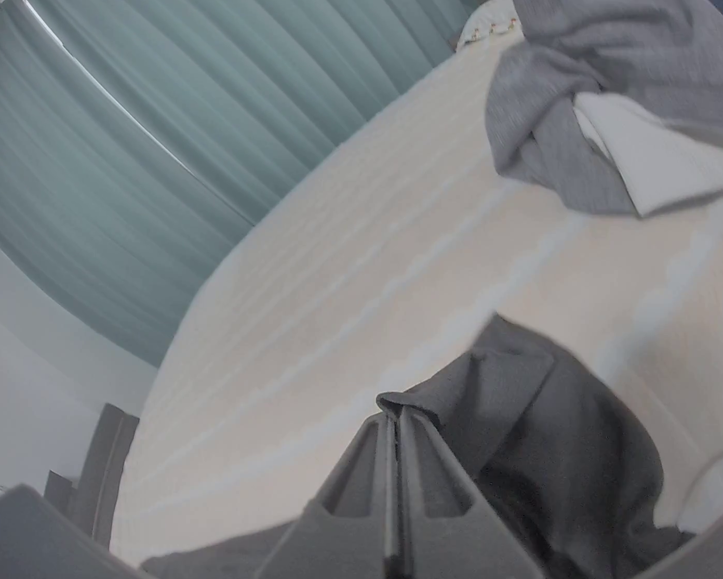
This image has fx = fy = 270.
(1) Is the surface at (312,141) nearer to the camera than the surface at (546,179), or the other way round?
Solution: The surface at (546,179).
(2) How far is the surface at (219,211) from the surface at (526,268)?
Solution: About 147.0 cm.
(3) How much farther from the viewer is the surface at (219,211) than the surface at (526,268)?
Solution: About 114.2 cm.
